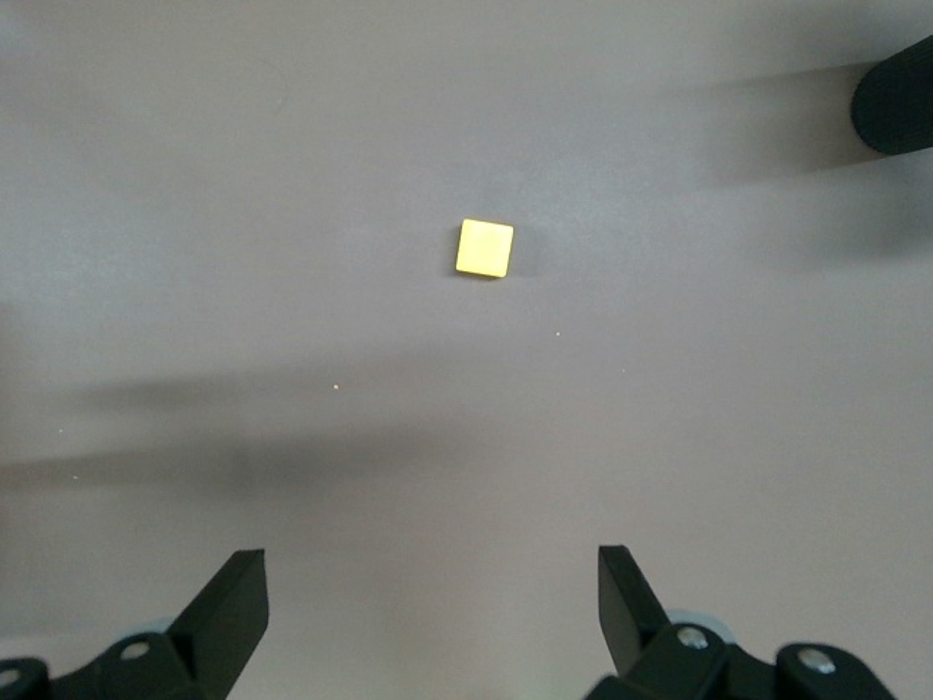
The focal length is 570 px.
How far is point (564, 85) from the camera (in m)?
0.565
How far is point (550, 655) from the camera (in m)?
0.659
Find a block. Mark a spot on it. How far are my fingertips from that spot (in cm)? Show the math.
Where the fingertips would meet: pixel (433, 557), depth ≈ 16.4 cm
Block: pixel (484, 247), depth ≈ 53.9 cm
Ahead = object depth − fingertip depth = 53.9 − 16.4 = 37.5 cm
Right of the fingertips ≈ 2.5 cm
Down from the fingertips ≈ -16.0 cm
Distance = √(ahead² + right² + down²) = √(37.5² + 2.5² + (-16.0)²) = 40.8 cm
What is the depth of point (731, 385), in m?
0.609
